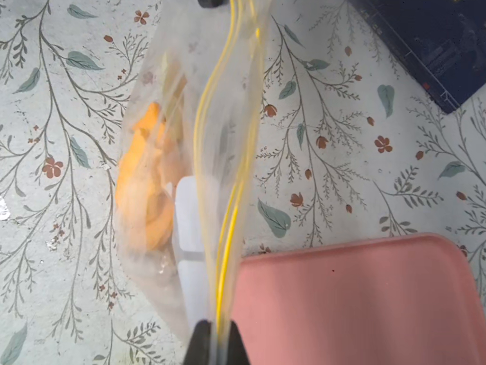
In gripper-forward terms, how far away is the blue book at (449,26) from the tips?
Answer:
277 mm
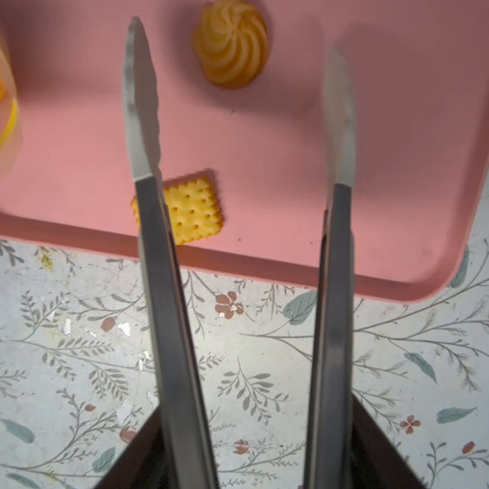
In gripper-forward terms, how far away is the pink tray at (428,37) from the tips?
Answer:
140 mm
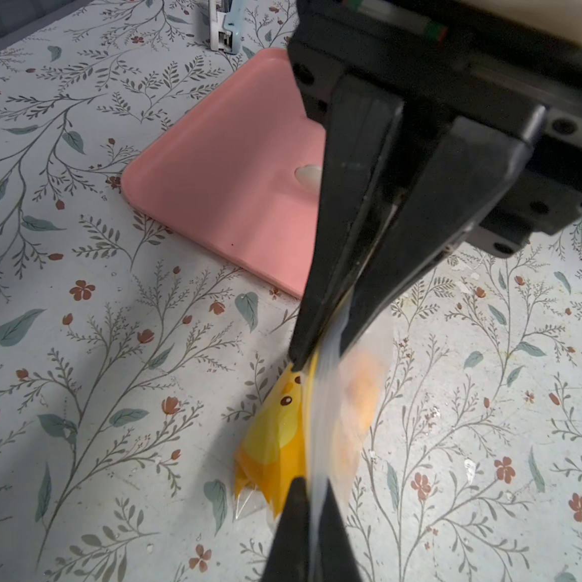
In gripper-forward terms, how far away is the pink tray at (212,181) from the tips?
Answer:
280 mm
